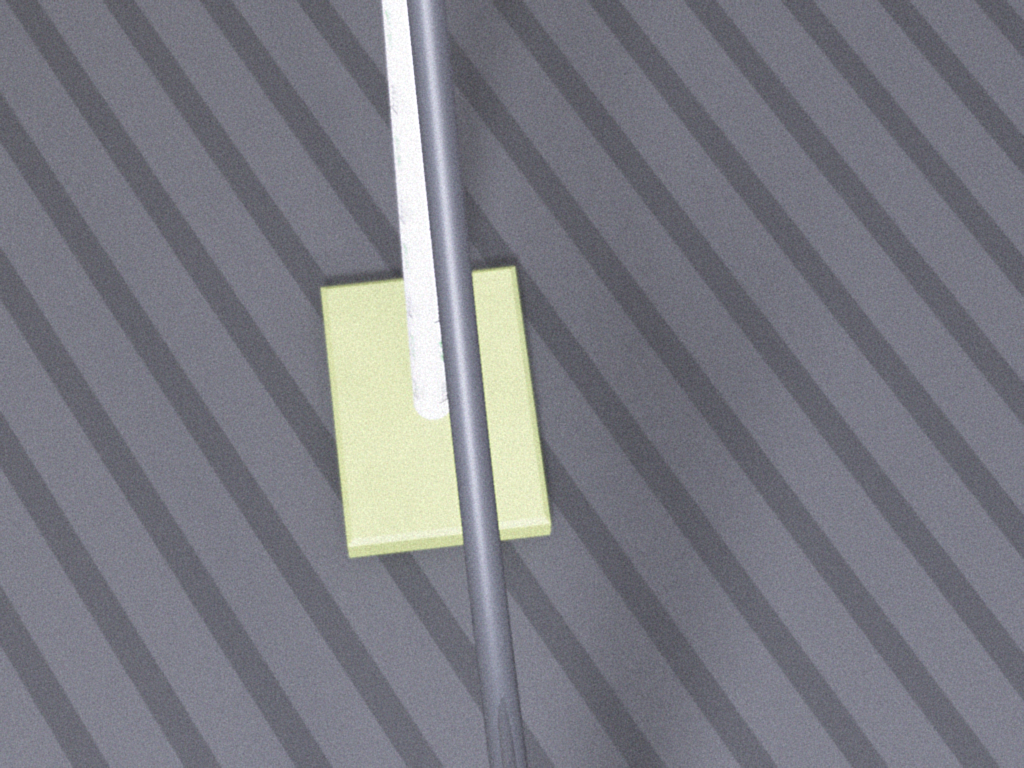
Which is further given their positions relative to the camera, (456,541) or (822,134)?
(822,134)

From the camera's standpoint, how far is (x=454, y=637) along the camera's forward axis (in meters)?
0.870

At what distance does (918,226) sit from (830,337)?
2.31 inches

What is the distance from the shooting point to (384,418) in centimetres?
88.8

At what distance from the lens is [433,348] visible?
83.3 cm

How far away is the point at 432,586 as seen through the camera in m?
0.878

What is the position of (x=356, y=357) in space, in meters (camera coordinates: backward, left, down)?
(-0.897, 0.056, -0.010)

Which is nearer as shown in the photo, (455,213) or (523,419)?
(455,213)

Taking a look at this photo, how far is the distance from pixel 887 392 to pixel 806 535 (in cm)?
6.5

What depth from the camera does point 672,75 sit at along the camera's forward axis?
963mm

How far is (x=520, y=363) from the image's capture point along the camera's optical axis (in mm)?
897

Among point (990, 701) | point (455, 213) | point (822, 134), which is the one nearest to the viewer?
point (455, 213)

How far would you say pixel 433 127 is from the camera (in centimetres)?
54.0

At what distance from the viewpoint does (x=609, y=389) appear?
909mm

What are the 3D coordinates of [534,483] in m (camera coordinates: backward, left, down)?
(-0.878, -0.008, 0.035)

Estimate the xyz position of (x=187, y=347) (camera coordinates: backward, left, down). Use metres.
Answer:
(-0.915, 0.120, -0.013)

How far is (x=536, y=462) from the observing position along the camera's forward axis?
881 mm

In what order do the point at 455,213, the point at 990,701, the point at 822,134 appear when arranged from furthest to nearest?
1. the point at 822,134
2. the point at 990,701
3. the point at 455,213

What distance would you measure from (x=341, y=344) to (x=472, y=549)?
1.147 feet

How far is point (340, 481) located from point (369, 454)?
0.019 metres

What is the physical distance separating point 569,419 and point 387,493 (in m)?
0.075

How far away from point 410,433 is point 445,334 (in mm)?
333

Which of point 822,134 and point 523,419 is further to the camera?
point 822,134
